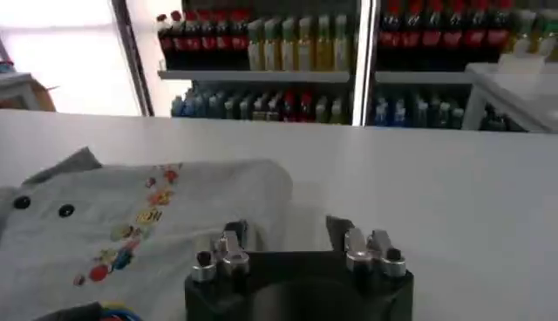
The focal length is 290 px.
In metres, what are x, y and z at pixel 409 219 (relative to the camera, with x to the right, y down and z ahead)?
(0.127, 0.053, 0.287)

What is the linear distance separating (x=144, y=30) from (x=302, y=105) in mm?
1415

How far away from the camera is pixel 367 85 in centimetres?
106.5

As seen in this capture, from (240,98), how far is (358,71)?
0.62 meters

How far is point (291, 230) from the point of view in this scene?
279mm

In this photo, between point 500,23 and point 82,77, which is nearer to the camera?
point 500,23

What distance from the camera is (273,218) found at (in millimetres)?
292

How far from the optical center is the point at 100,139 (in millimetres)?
499

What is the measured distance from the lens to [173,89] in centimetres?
211.3

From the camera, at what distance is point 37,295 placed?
0.23m

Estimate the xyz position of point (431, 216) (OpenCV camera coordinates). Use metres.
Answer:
(0.150, 0.051, 0.290)

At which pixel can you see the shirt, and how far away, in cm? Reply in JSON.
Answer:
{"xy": [147, 222], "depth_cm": 29.4}

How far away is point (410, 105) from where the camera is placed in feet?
3.98

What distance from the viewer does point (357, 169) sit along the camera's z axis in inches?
14.69

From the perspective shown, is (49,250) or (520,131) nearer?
(49,250)

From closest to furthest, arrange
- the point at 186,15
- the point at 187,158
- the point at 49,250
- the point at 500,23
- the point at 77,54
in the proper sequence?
the point at 49,250
the point at 187,158
the point at 500,23
the point at 186,15
the point at 77,54

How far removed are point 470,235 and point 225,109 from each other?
125.8 centimetres

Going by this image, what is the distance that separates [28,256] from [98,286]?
0.09 meters
